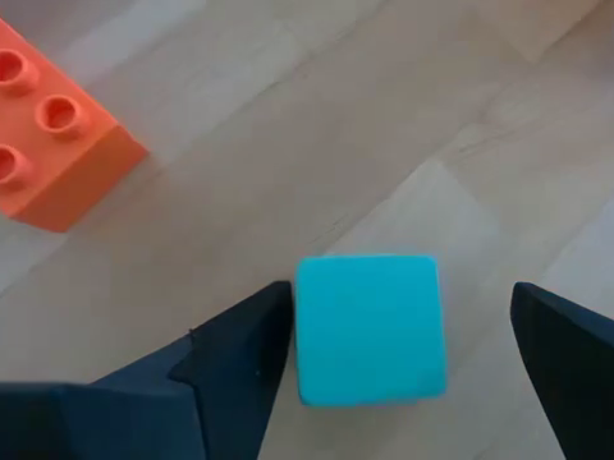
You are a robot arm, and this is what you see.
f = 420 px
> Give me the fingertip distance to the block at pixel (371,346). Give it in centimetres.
approx 3.0 cm
